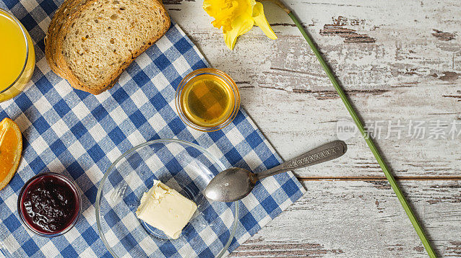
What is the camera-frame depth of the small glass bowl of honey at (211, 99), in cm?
86.2
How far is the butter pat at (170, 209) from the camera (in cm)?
84.5
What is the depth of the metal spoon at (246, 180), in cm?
85.1
